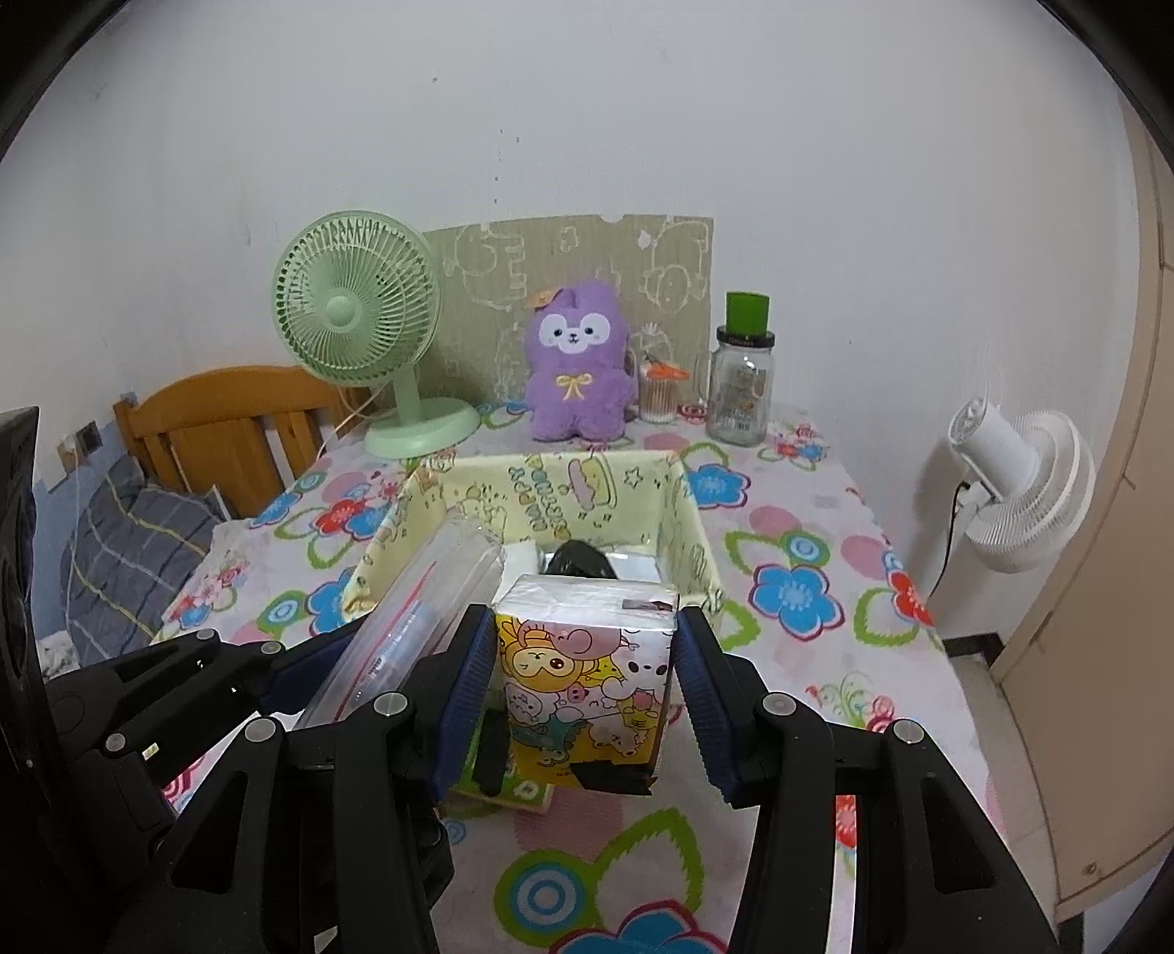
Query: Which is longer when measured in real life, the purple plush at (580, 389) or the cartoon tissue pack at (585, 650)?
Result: the purple plush
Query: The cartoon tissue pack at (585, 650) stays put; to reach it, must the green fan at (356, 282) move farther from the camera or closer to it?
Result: closer
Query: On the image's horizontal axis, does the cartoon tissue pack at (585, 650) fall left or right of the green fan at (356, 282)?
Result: right
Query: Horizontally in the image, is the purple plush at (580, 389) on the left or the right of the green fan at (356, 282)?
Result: right
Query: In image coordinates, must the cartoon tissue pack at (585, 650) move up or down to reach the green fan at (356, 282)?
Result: up
